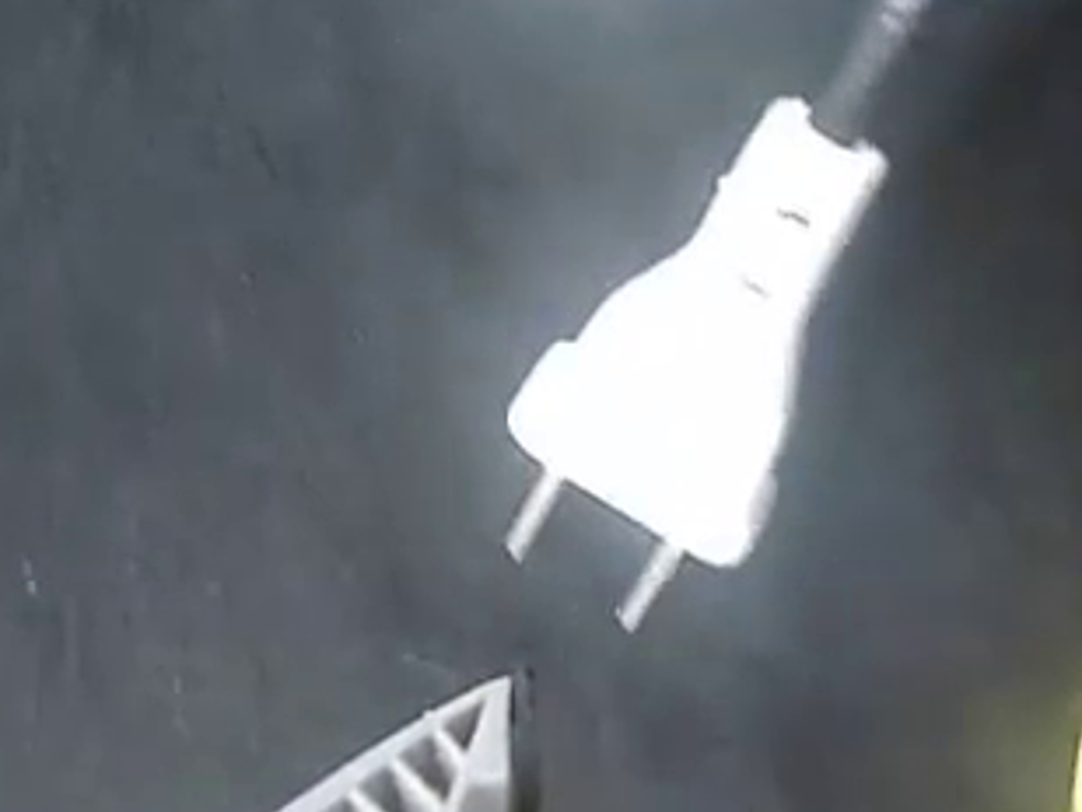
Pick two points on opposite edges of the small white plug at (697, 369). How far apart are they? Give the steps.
True size: about 3.5 cm
Edge pixels: (612, 506), (838, 144)
Size in the image = sqrt((838 - 612)^2 + (506 - 144)^2) = 427 px
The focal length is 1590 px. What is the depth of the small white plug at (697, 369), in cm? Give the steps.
Distance = focal length * true size / size in the image = 1590 * 3.5 / 427 = 13.0 cm
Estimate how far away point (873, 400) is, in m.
0.14
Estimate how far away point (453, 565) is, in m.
0.15
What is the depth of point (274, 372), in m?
0.15
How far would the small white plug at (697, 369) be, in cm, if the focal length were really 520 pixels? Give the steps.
Distance = focal length * true size / size in the image = 520 * 3.5 / 427 = 4.3 cm
